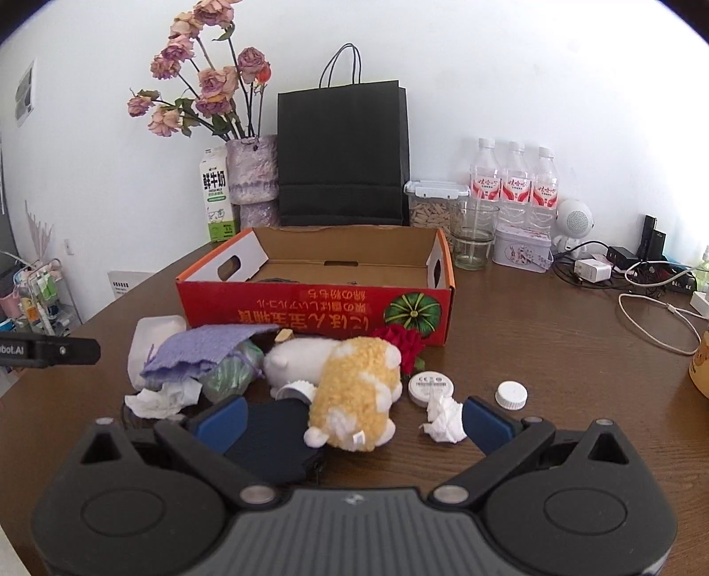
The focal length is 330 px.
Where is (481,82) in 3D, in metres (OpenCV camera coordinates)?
(0.256, -0.485, 0.504)

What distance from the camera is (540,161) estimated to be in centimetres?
53.0

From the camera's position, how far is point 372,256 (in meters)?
0.555

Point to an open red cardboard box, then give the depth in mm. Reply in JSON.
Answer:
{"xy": [310, 310], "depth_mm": 356}

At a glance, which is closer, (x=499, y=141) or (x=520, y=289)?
(x=520, y=289)

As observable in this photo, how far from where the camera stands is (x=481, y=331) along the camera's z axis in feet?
1.246

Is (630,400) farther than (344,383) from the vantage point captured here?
Yes

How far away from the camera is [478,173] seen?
56.8 centimetres

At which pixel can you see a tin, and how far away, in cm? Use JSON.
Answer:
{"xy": [523, 253], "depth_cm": 53.2}

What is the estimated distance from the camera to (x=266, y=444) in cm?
21.2

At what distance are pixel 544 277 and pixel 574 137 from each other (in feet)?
1.081

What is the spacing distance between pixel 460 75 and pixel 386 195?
1.045ft

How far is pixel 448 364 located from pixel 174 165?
36.95 inches

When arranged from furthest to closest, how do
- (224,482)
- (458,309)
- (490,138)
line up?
(490,138), (458,309), (224,482)

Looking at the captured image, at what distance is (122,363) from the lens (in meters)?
0.344

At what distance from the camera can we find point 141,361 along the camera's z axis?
27.1 centimetres

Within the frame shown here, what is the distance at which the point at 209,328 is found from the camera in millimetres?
319

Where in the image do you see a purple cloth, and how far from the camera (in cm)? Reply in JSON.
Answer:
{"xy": [204, 350], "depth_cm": 24.6}

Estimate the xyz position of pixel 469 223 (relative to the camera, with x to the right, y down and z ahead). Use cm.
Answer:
(19.2, -16.2, 51.5)

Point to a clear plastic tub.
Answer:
(151, 341)

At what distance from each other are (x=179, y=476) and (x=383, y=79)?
0.745 metres

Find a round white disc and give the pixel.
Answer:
(430, 388)

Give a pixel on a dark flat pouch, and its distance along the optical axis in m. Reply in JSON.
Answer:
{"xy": [275, 443], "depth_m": 0.212}
